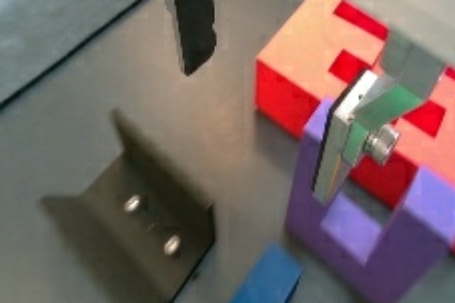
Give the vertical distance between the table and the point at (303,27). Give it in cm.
5.4 centimeters
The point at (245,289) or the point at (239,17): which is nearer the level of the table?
the point at (239,17)
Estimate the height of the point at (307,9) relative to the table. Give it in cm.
5.3 centimeters
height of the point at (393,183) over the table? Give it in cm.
2.7 centimeters
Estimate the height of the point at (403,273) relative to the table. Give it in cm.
5.5 centimeters
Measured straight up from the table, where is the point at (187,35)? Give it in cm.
16.6 centimeters
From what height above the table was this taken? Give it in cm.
25.5 centimeters
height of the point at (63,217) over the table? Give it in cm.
3.4 centimeters
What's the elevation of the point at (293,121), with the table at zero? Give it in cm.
1.7 centimeters
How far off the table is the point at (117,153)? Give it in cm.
0.0 centimeters
